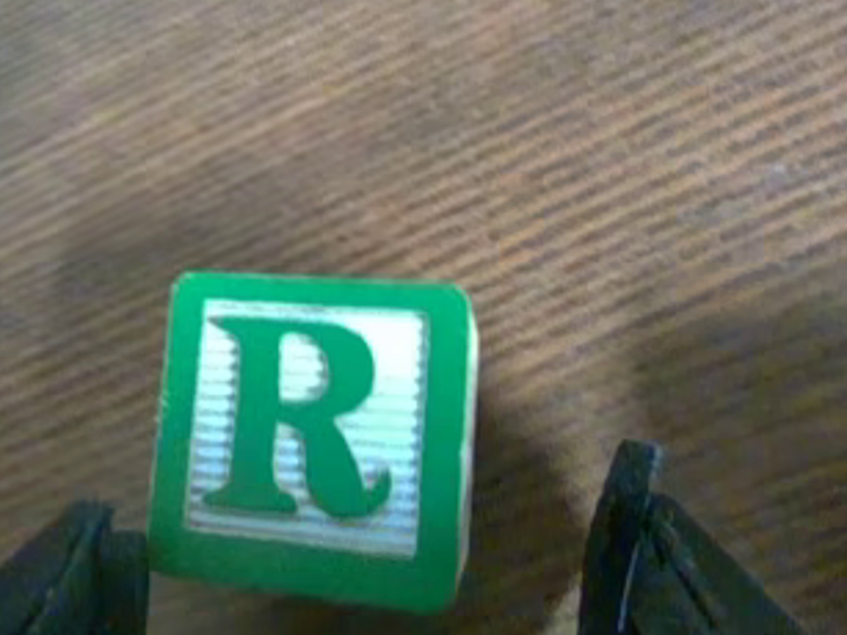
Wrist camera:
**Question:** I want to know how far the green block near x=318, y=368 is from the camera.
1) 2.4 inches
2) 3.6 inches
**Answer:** 2

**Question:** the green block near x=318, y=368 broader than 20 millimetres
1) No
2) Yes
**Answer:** 2

